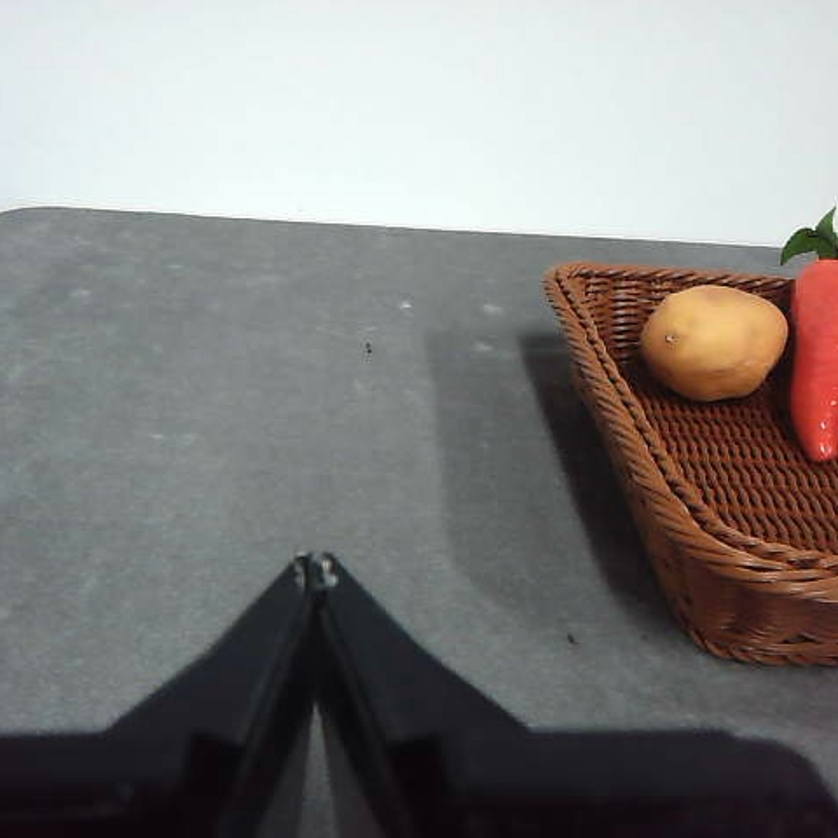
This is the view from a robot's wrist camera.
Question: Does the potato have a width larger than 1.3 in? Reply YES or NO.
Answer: YES.

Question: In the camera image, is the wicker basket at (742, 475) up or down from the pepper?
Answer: down

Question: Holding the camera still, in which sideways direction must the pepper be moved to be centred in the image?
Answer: left

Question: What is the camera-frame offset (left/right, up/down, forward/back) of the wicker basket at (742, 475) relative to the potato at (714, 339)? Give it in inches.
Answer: 0.0 right, 2.7 down and 1.0 back

